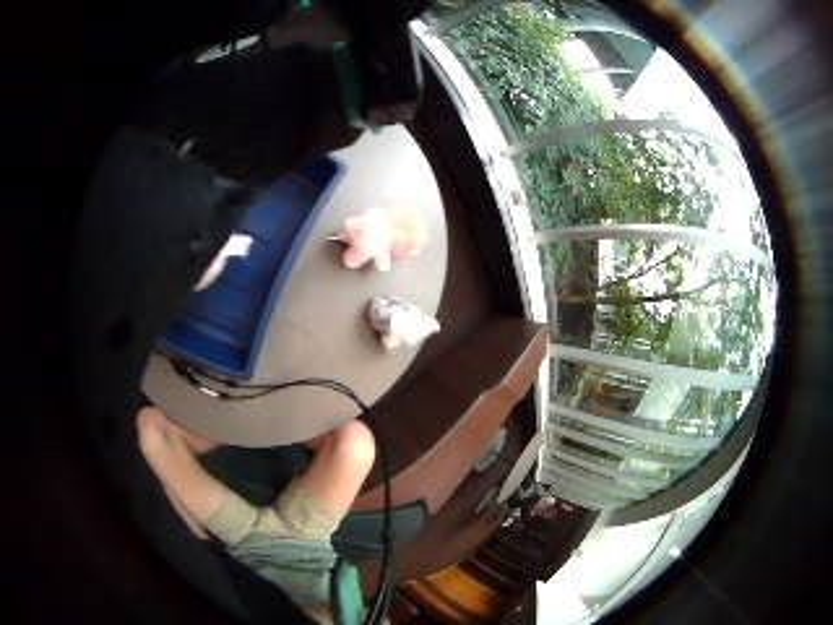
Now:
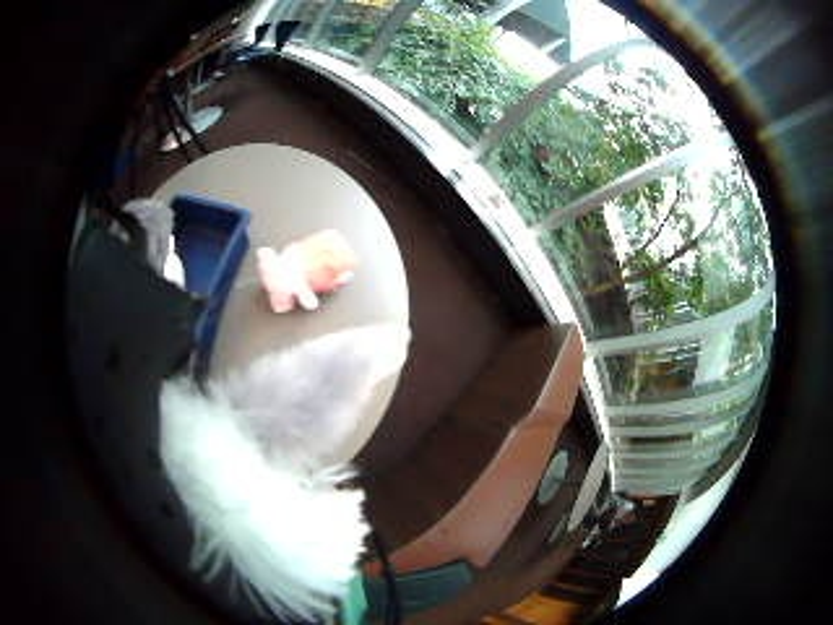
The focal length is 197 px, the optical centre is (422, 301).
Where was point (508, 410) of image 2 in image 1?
[482, 379]
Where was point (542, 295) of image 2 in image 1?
[527, 292]
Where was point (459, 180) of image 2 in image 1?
[490, 167]
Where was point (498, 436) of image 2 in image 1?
[470, 397]
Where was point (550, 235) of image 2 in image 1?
[550, 243]
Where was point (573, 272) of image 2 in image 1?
[555, 277]
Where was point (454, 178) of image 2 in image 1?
[487, 163]
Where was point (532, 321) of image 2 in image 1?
[512, 311]
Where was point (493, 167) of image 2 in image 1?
[520, 163]
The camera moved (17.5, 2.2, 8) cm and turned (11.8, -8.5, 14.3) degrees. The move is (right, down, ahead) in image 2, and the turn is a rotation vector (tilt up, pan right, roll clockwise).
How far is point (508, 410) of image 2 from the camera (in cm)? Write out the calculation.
In image 1: (482, 379)
Lens distortion: too large to triangulate
Depth by eye ≈ 67.4 cm
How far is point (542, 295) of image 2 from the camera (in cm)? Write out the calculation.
In image 1: (527, 292)
Lens distortion: too large to triangulate
Depth by eye ≈ 108.8 cm
